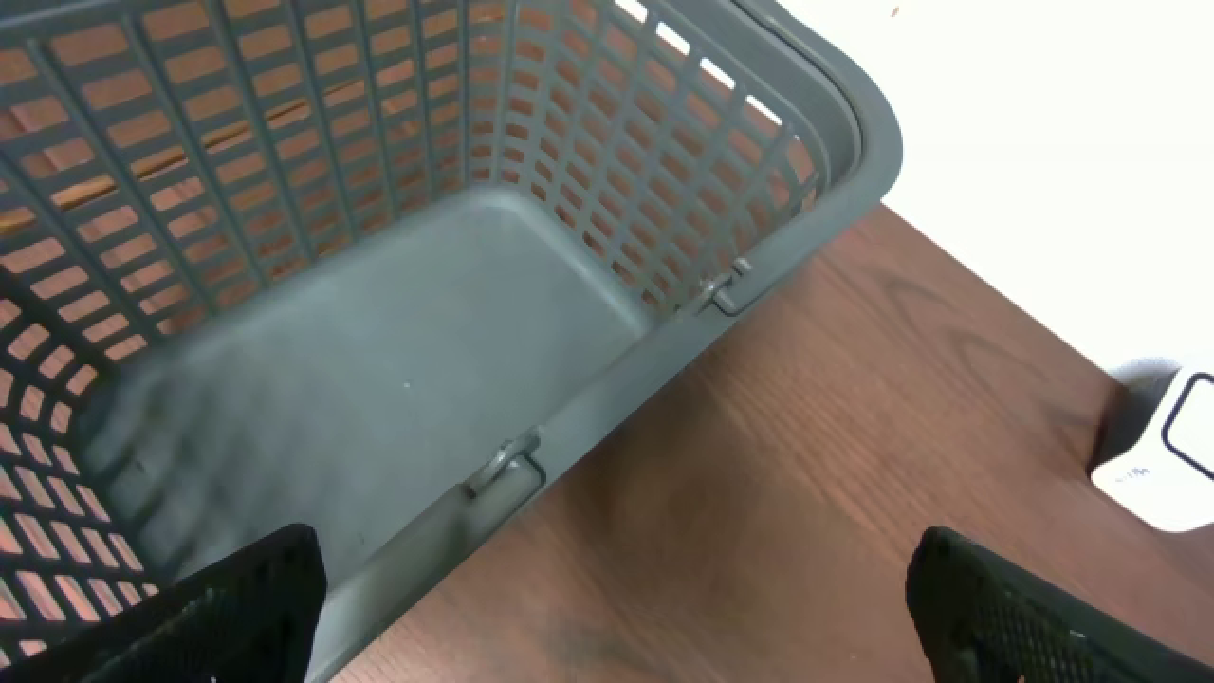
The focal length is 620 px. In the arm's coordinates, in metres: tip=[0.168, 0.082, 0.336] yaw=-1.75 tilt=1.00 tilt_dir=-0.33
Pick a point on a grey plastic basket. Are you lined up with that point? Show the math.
Grey plastic basket: at (596, 154)
Spot straight below the gripper: (482, 664)
Offset right in the picture: about 0.039 m
Offset up in the picture: about 0.320 m
Picture right, in the arm's axes = (cos(yaw), sin(yaw)) = (cos(-1.75), sin(-1.75)) = (-0.178, -0.984)
Picture up, in the arm's axes = (-sin(yaw), cos(yaw)) = (0.984, -0.178)
Move = offset right * picture right + offset up * picture up = 0.039 * (-0.178, -0.984) + 0.320 * (0.984, -0.178) = (0.308, -0.095) m
Goal = tip + move = (0.168, 0.082) + (0.308, -0.095) = (0.476, -0.013) m
Distance to move = sqrt(0.308^2 + (-0.095)^2) = 0.322 m
Lined up (within 0.02 m)? 0.322 >= 0.02, so no
